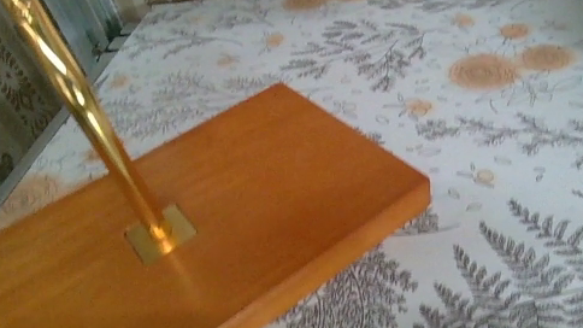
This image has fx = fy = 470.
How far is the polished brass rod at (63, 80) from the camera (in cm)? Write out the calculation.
True span ≈ 1.0 cm
Endpoints: (54, 86), (80, 70)
Span in pixels = √((80 − 54)² + (86 − 70)²) = 31 px
Depth = focal length × true span / span in pixels = 470 × 1.0 / 31 = 15.2 cm
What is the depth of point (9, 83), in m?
0.37
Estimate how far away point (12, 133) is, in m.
0.37
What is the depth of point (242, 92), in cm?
31.0
